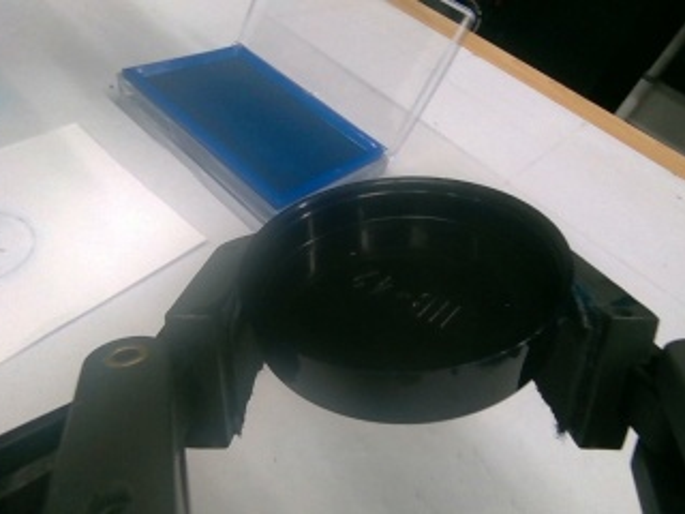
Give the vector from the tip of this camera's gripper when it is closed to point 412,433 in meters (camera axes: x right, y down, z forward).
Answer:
(0.015, 0.060, 0.062)

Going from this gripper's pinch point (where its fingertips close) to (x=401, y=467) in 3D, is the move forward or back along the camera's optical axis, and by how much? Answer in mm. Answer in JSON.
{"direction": "forward", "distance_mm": 53}

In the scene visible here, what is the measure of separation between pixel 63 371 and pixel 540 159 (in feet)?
1.021

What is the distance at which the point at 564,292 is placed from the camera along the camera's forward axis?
78 millimetres

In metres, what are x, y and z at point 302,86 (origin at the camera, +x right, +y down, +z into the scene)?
(-0.027, -0.115, 0.316)

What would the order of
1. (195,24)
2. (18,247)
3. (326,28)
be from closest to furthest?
(18,247), (326,28), (195,24)

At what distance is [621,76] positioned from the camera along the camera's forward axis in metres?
1.455

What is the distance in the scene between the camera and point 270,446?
6.31 inches

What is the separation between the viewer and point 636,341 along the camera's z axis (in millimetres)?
68

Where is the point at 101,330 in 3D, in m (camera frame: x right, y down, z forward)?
(-0.090, 0.028, 0.175)

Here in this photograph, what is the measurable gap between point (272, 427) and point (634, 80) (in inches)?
66.58

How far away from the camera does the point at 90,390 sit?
2.27 inches

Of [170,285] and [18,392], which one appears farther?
[170,285]

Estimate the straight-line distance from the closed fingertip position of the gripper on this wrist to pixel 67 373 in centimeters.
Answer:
12.2

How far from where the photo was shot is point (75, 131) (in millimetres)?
244

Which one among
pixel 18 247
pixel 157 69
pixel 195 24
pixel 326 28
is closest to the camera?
pixel 18 247

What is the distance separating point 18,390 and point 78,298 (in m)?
0.039

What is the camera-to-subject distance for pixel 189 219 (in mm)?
220

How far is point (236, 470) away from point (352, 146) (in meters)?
0.176

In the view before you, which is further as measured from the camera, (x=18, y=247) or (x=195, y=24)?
(x=195, y=24)

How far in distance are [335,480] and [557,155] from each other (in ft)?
0.941

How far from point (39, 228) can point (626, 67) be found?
1.708m

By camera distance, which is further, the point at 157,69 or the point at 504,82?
the point at 504,82

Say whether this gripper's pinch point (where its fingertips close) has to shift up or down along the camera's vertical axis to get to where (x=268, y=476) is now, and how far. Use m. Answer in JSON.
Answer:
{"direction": "down", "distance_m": 0.066}

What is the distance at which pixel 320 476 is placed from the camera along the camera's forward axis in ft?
0.516

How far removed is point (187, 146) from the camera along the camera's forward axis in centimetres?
24.7

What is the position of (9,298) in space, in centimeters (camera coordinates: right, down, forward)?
(-12.4, 1.6, 17.5)
